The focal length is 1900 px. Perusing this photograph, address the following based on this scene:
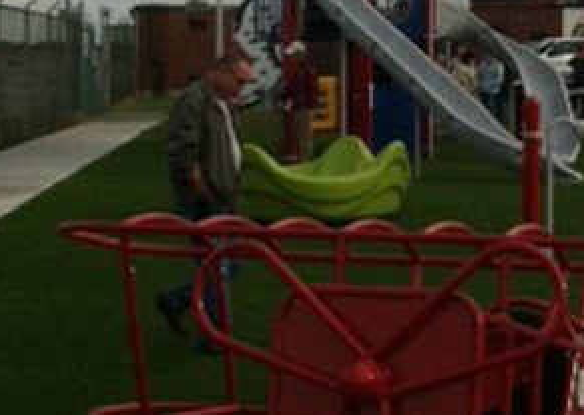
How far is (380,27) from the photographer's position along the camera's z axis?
28.1 meters

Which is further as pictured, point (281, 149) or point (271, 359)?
point (281, 149)

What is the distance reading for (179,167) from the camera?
11.1m

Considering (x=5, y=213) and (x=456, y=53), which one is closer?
(x=5, y=213)

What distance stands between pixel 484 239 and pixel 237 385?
3.72m

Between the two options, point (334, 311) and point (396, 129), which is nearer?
point (334, 311)

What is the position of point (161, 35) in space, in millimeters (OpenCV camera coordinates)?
(-4823, -6394, 70569)

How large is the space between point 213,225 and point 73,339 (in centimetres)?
477

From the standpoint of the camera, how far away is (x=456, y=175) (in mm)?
27853

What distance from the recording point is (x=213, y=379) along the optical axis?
10.2 m

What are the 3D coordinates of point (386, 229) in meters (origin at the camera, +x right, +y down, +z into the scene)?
(0.40, 0.09, 8.03)

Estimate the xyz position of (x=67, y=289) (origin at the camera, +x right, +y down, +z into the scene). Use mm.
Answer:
(-1659, 608, 14182)

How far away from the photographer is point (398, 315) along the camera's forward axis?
640 cm

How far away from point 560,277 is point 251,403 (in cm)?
368

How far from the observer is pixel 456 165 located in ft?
99.9

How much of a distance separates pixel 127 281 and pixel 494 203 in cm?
1489

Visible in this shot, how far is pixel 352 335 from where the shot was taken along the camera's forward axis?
6.44 meters

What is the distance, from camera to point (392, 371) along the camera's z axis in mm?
6366

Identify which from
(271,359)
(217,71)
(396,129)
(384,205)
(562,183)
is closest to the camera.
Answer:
(271,359)

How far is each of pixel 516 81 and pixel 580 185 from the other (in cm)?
1002

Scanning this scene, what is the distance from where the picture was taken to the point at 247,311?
12.9m

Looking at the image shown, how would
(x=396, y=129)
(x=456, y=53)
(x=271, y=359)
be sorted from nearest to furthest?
(x=271, y=359) < (x=396, y=129) < (x=456, y=53)

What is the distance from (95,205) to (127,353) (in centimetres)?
1073
